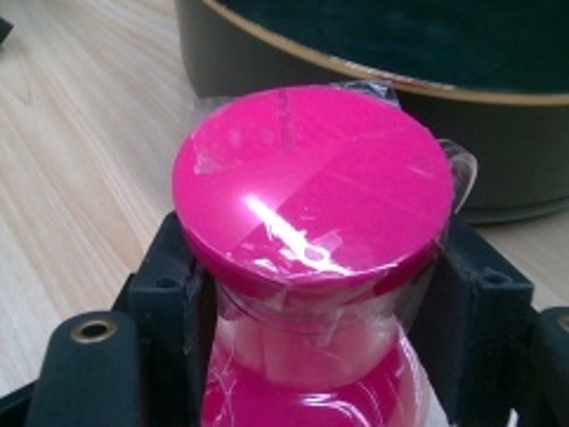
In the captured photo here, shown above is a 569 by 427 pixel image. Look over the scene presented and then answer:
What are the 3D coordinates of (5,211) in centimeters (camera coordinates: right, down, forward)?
(-13.4, -0.1, 24.0)

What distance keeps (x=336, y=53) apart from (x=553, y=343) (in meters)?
0.243

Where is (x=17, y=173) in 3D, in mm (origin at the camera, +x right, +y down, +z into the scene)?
(-136, -20, 255)

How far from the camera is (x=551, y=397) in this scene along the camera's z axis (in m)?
0.064

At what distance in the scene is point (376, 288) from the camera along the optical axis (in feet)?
0.235

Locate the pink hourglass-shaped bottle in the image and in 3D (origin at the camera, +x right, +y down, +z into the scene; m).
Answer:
(312,277), at (0.004, 0.008, 0.068)

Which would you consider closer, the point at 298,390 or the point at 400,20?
the point at 298,390

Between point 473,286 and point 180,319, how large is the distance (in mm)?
42

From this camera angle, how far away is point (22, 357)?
197mm

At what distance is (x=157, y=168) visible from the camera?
0.859ft

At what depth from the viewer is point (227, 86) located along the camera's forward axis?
0.735 ft

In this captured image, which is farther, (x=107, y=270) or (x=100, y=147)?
(x=100, y=147)

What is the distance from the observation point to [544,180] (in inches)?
8.34

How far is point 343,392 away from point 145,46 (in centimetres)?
29.0

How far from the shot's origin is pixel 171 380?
7.4 centimetres

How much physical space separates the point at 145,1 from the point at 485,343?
35.5 centimetres

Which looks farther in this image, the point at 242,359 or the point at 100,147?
the point at 100,147

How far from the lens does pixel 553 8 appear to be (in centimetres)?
32.7
